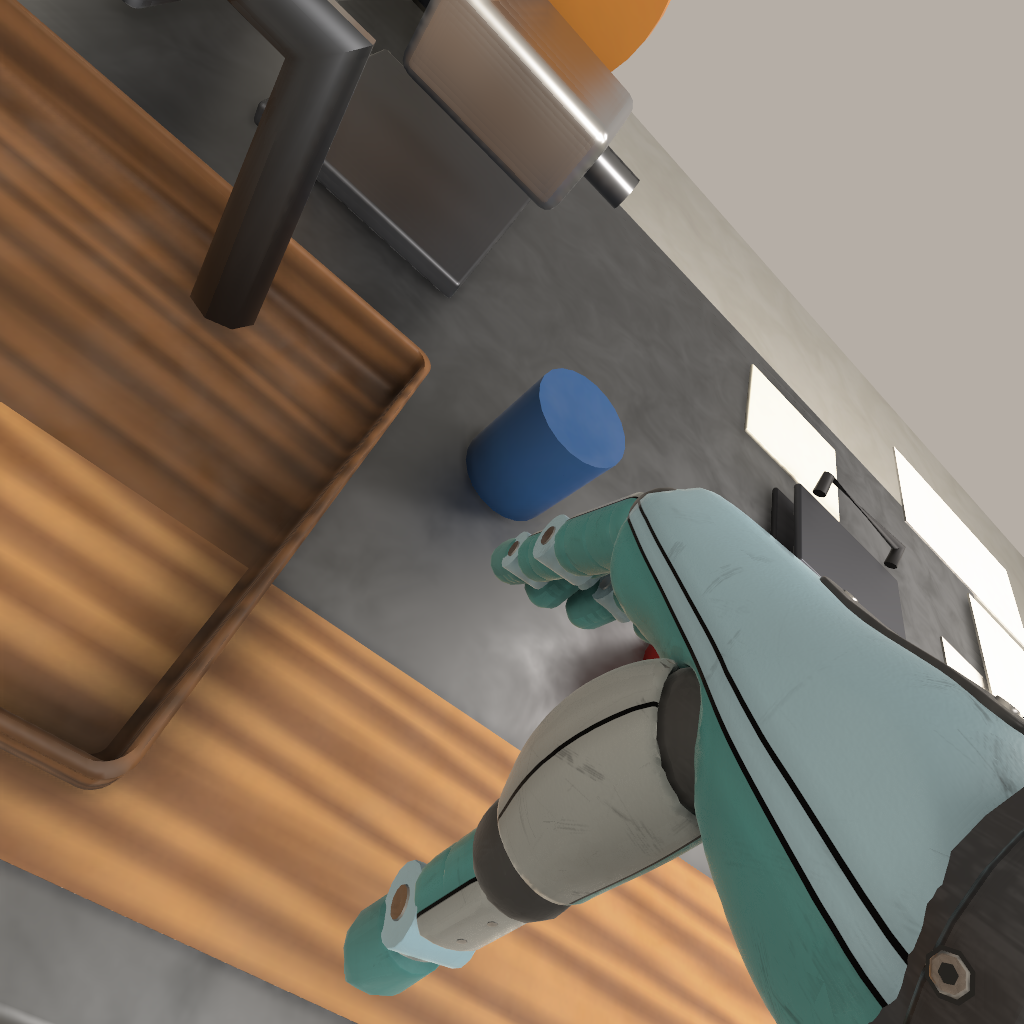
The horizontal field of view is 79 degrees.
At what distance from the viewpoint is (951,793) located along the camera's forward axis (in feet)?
0.209

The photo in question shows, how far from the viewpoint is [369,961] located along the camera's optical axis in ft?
0.442

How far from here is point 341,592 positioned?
14.37 inches

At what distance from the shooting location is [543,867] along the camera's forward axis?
104 mm

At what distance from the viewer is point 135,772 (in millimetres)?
266

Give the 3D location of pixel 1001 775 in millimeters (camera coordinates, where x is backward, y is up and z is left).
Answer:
(-66, -28, -52)

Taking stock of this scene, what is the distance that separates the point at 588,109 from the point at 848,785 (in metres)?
0.511

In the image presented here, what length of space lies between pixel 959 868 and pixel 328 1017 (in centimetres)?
31.6

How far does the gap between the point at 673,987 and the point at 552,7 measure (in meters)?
0.718

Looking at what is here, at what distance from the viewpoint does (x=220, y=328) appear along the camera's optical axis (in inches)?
15.08

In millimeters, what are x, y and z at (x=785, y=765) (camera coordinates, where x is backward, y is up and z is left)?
(-73, -30, -32)

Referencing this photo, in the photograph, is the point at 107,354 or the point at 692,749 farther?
the point at 107,354

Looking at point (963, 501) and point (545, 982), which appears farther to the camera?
point (963, 501)

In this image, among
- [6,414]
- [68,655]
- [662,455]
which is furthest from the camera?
[662,455]

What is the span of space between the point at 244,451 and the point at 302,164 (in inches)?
6.41

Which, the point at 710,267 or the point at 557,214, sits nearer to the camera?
the point at 557,214

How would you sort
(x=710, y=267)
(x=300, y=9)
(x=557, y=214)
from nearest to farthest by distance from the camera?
(x=300, y=9)
(x=557, y=214)
(x=710, y=267)

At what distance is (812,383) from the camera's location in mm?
3356

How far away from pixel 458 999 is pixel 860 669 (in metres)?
0.325

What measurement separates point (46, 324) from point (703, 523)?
358 millimetres

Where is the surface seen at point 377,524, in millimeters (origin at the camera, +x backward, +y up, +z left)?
(-400, -8, 87)

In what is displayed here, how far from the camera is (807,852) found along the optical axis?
67 mm

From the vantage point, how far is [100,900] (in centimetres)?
24.3
